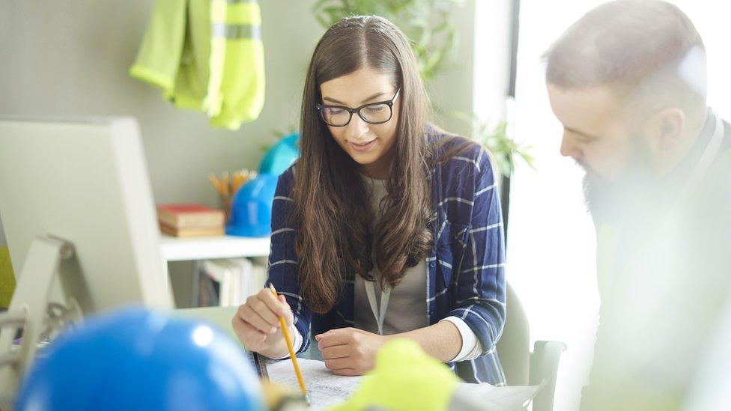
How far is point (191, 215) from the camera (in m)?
2.744
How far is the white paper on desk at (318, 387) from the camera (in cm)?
112.2
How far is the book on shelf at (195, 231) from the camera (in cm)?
273.8
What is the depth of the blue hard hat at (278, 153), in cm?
291.0
